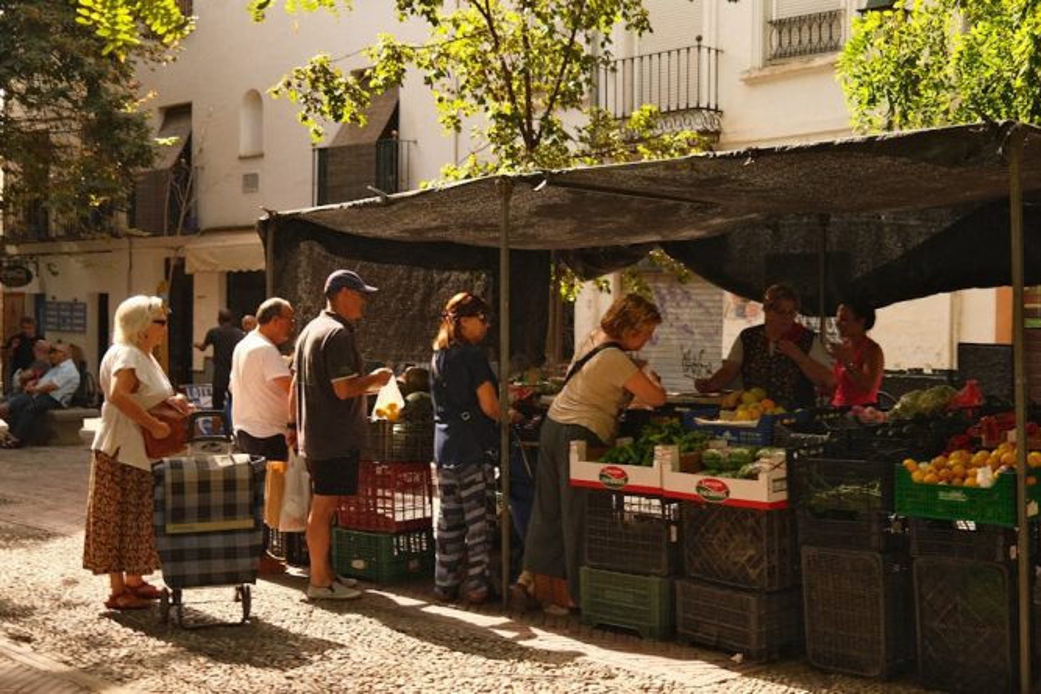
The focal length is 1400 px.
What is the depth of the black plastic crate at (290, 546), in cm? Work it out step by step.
Edge pixels: (268, 548), (306, 548)
True size ≈ 27.4 cm
Size in pixels = 306 - 268 = 38 px
Depth = focal length × true size / size in pixels = 1400 × 27.4 / 38 = 1009.5 cm
